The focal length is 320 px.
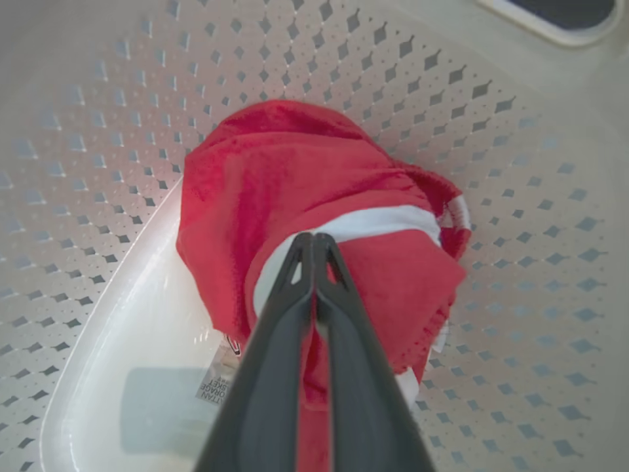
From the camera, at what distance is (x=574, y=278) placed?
0.145m

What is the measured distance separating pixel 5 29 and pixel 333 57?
0.414 ft

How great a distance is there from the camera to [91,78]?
10.4cm

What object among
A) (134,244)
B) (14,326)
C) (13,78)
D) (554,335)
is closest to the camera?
(13,78)

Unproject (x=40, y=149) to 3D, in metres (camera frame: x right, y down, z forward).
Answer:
(-0.091, -0.029, 0.100)

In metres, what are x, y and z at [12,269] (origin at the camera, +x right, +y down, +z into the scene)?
(-0.110, 0.013, 0.111)

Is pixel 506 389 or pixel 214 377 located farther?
pixel 214 377

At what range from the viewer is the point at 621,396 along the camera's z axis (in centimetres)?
11.3

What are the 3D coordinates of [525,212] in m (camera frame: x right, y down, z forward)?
(0.110, -0.013, 0.168)

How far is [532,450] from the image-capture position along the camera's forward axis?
135 mm

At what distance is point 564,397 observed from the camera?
13.2cm

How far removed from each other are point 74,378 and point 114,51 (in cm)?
16.4

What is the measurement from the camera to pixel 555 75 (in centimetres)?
12.1

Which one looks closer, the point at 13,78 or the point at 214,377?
the point at 13,78

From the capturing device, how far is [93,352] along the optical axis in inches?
6.91

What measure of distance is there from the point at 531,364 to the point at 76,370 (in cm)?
22.9

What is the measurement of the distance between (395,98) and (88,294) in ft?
0.612

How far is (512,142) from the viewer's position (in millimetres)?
153

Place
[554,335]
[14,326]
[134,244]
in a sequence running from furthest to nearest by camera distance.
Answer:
[134,244] > [554,335] > [14,326]

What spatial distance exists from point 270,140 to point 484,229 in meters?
0.136

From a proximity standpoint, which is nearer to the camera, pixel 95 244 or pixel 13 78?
pixel 13 78

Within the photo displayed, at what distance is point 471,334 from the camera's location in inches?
7.59

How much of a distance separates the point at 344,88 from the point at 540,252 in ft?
0.434
